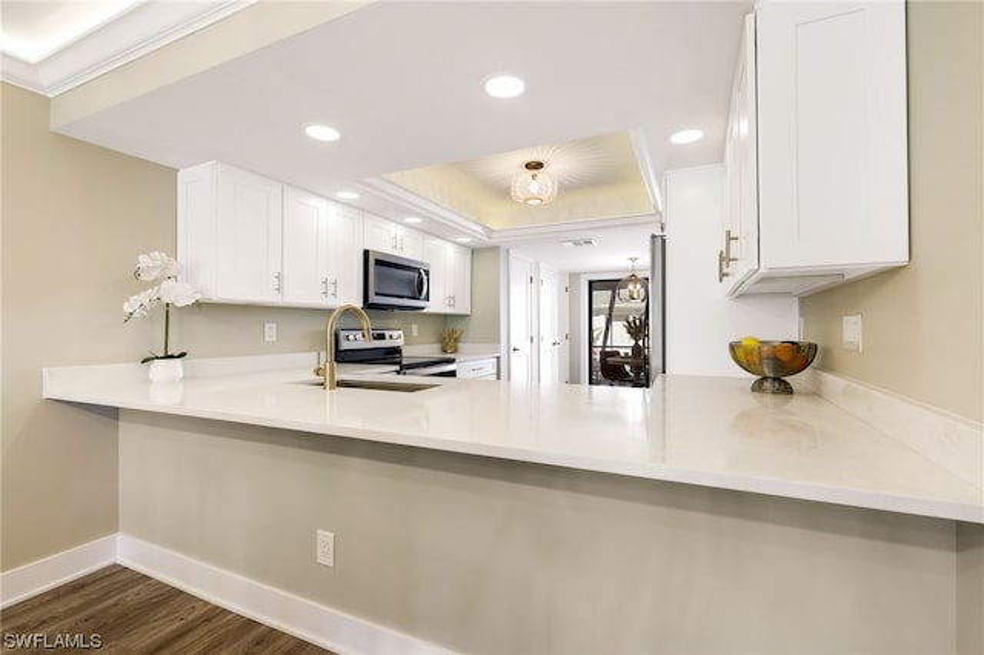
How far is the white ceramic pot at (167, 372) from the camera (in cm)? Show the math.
Endpoints: (148, 372), (184, 369)
Real span ≈ 17.9 cm
Span in pixels = sqrt((184 - 148)^2 + (372 - 369)^2) = 36 px
Focal length ≈ 460 px
Distance = focal length * real span / span in pixels = 460 * 17.9 / 36 = 228.7 cm
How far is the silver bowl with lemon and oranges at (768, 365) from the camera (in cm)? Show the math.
Endpoints: (728, 348), (817, 355)
Real span ≈ 34.9 cm
Span in pixels = sqrt((817 - 728)^2 + (355 - 348)^2) = 89 px
Distance = focal length * real span / span in pixels = 460 * 34.9 / 89 = 180.4 cm
